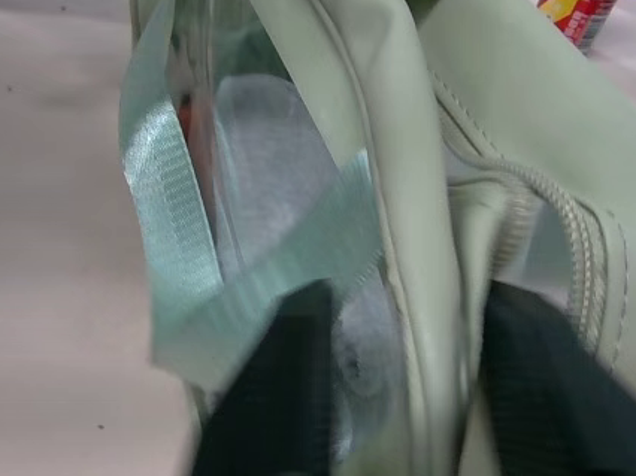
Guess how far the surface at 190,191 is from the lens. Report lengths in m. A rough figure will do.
In camera coordinates, the surface at 190,191 has a depth of 0.18 meters.
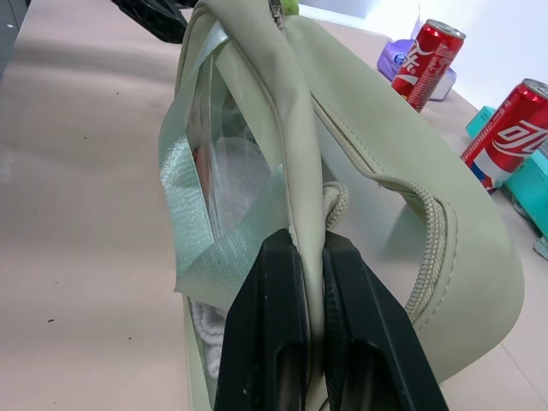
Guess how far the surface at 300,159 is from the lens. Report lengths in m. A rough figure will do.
In camera coordinates, the surface at 300,159 has a depth of 0.09 meters.
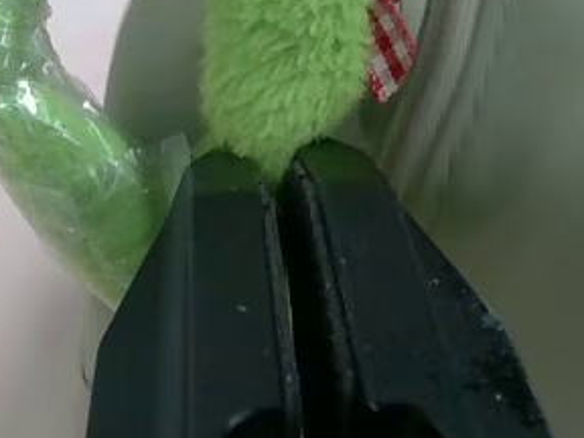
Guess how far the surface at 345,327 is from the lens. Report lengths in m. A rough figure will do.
In camera coordinates, the surface at 345,327 has a depth of 0.07 meters.
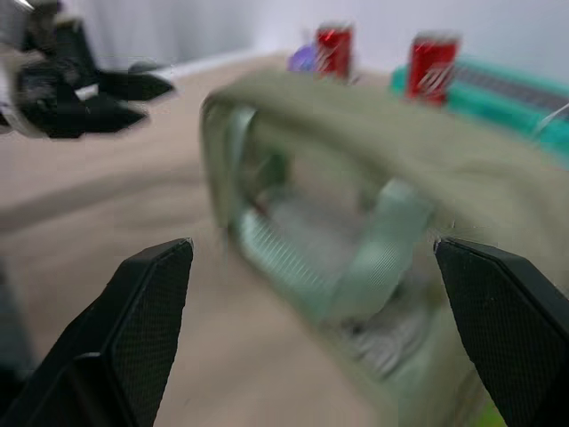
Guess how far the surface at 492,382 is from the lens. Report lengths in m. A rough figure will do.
In camera coordinates, the surface at 492,382 has a depth of 0.08 meters.
